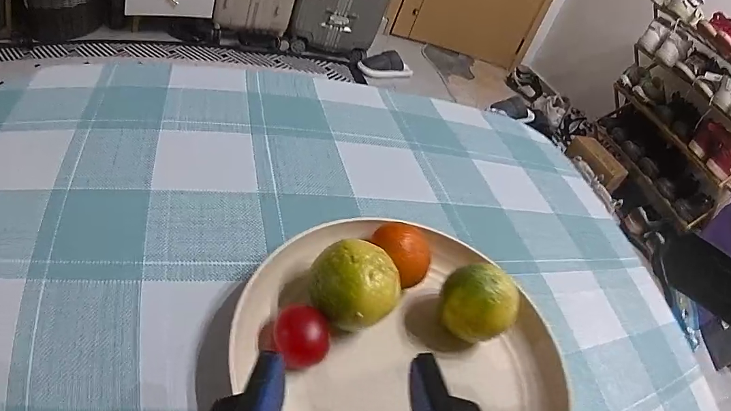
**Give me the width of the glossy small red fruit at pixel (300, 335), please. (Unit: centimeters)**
2.7 centimeters or so.

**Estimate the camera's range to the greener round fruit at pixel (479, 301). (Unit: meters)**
The greener round fruit at pixel (479, 301) sits about 0.223 meters away.

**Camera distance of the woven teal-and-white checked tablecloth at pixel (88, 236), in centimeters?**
The camera is 22.1 centimeters from the woven teal-and-white checked tablecloth at pixel (88, 236).

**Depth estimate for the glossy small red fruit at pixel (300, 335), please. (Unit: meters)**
That's 0.194 meters.

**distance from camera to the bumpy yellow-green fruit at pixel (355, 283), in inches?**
It's 7.9 inches away.

